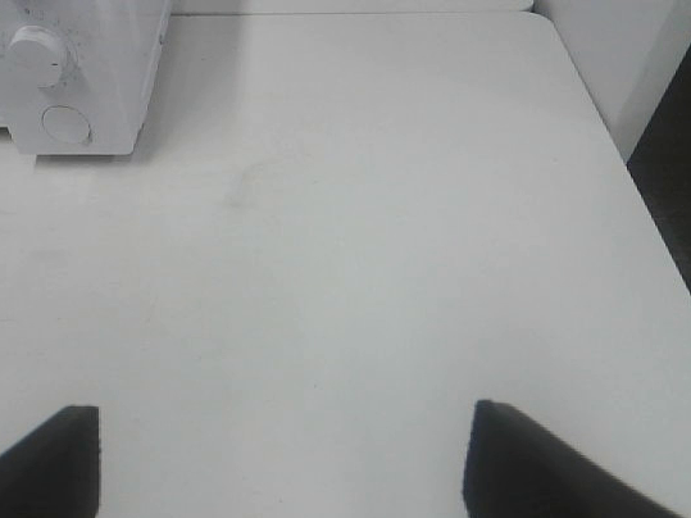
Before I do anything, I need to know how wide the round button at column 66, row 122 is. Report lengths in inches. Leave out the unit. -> 1.3
